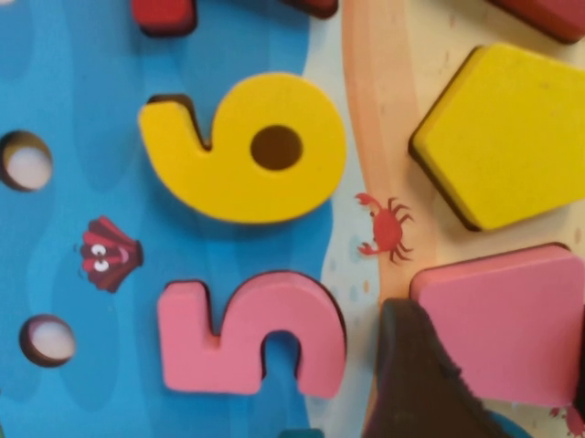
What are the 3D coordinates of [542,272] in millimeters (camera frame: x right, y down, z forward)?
(50, 10, 113)

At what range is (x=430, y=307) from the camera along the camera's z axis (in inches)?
4.52

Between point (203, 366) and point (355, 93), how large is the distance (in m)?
0.064

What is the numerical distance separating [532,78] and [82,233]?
0.309ft

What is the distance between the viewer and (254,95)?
0.342 ft

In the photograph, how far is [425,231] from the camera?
117 millimetres

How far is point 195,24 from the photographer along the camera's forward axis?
10.8 cm

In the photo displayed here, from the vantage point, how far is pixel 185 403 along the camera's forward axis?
12.5 cm

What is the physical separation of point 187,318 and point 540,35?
90mm

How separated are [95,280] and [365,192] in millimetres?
60

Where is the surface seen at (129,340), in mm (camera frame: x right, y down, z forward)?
(-36, 25, 122)

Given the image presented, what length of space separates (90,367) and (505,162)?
9.7 cm

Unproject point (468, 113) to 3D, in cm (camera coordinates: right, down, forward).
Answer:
(3.3, -2.1, 10.5)

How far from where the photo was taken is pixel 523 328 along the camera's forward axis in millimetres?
115

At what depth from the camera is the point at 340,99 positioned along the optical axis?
0.111m

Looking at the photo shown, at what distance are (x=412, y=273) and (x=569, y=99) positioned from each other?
0.148 ft

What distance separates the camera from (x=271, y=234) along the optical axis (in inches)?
4.60

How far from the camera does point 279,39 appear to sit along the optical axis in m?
0.109
